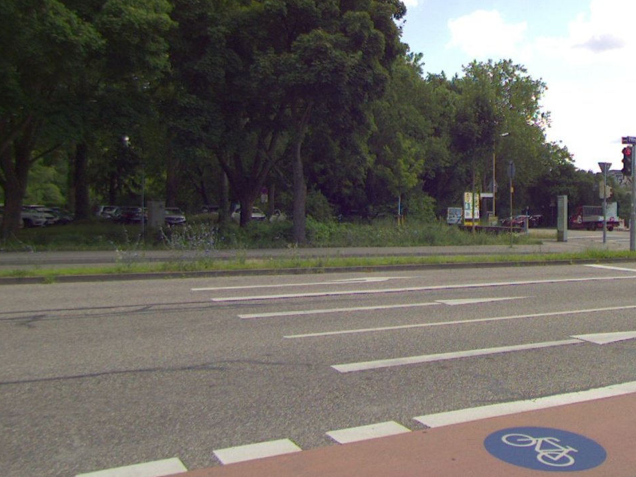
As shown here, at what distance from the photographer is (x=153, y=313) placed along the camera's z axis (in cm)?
862

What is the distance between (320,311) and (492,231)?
2421 centimetres

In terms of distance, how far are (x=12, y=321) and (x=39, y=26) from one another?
13498mm

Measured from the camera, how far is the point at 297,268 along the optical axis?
1394 centimetres

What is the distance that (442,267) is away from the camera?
1419cm

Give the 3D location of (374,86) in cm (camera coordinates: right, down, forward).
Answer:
(215, -555, 2481)

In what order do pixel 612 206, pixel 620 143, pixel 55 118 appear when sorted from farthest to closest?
pixel 612 206 → pixel 55 118 → pixel 620 143

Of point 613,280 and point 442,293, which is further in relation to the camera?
point 613,280

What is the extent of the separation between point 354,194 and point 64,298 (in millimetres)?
38084

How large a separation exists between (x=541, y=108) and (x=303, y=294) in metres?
64.8

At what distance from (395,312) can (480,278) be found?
4038 millimetres

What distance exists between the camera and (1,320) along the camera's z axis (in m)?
8.23

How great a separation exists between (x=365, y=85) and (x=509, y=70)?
49.4 metres

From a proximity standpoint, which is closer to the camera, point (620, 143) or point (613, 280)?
point (613, 280)

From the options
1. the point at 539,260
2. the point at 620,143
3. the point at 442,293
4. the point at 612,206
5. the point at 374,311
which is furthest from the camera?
the point at 612,206

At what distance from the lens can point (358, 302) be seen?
9388mm

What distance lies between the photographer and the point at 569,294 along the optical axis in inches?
403

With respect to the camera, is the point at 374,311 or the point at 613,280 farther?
the point at 613,280

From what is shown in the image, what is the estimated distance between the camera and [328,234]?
1148 inches

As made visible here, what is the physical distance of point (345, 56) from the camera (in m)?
21.7

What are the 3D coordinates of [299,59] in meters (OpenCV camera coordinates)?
(-0.60, -5.75, 22.18)

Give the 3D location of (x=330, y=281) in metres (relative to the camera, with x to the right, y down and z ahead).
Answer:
(0.24, 0.72, 11.71)

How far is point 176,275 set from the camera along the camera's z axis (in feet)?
41.6
